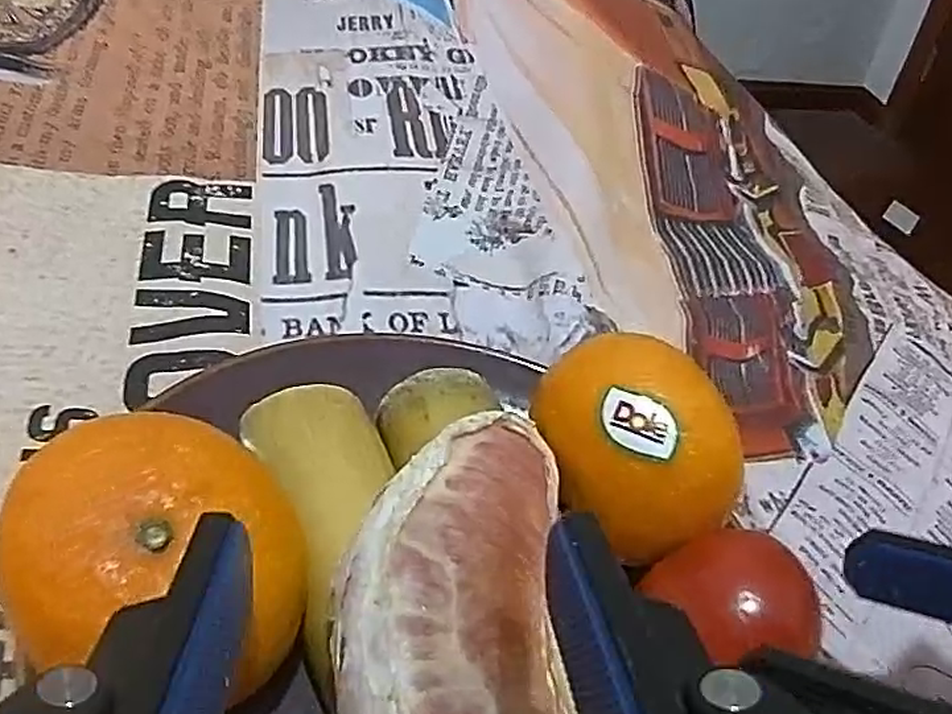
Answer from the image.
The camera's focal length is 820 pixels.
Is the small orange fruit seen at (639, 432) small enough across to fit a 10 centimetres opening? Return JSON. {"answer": true}
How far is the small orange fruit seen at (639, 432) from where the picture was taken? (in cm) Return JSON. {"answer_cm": 18.1}
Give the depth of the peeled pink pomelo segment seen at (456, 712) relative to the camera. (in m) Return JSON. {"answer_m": 0.132}
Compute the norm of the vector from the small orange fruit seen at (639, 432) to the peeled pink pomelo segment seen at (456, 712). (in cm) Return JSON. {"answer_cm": 8.0}
